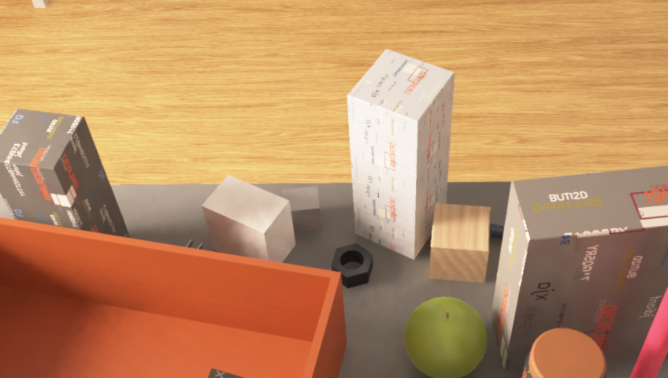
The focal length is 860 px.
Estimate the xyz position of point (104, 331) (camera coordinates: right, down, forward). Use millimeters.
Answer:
(-231, 144, 868)

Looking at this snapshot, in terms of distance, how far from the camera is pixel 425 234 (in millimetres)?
910

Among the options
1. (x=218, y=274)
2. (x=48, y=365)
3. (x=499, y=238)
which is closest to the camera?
(x=218, y=274)

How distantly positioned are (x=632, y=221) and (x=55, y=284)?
0.56 metres

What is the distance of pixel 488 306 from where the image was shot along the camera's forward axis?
2.840 ft

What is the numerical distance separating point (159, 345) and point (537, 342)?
1.241 ft

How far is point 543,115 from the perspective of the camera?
80.36 inches

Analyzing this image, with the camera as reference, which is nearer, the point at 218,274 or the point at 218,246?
the point at 218,274

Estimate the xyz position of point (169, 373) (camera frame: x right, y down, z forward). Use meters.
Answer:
(-0.158, 0.178, 0.833)

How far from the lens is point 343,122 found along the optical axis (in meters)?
2.06

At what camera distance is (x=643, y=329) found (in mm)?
778

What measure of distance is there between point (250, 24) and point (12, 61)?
635 mm

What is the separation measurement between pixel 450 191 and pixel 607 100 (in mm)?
1233

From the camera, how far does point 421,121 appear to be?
762 mm

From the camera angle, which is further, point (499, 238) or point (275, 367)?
point (499, 238)

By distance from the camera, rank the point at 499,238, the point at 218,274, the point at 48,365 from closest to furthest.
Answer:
1. the point at 218,274
2. the point at 48,365
3. the point at 499,238

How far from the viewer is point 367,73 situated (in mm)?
797

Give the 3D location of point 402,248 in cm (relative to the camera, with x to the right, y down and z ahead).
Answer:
(7.2, 6.2, 90.4)

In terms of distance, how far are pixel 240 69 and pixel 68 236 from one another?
144.6cm

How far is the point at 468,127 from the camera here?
79.84 inches

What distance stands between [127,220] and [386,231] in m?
0.29

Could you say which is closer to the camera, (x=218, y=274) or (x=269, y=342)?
(x=218, y=274)

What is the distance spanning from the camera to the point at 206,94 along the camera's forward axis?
7.068 ft
